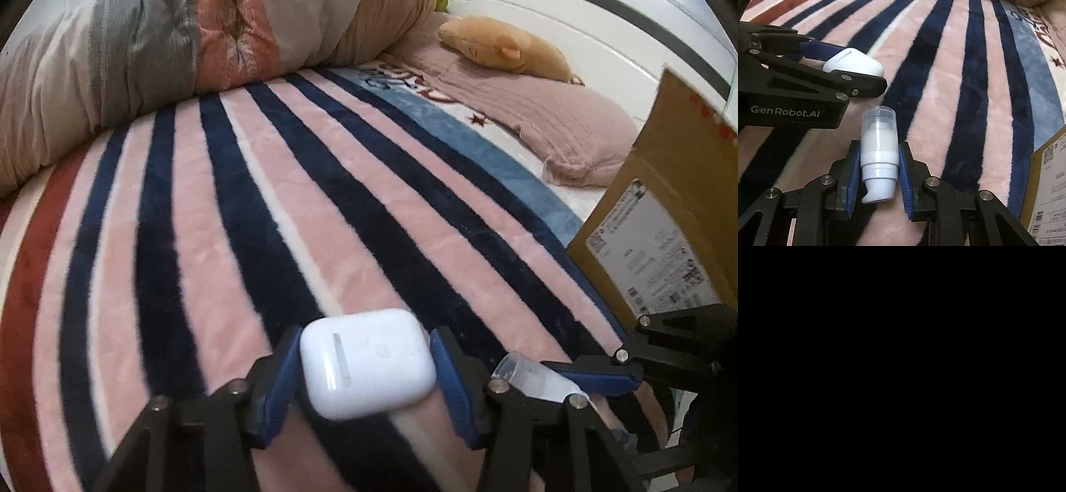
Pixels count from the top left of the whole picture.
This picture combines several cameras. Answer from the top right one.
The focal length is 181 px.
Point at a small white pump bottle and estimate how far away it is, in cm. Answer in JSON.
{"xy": [878, 159], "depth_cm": 10.6}
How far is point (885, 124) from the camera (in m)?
0.118
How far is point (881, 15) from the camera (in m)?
0.256
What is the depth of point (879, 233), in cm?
9.3
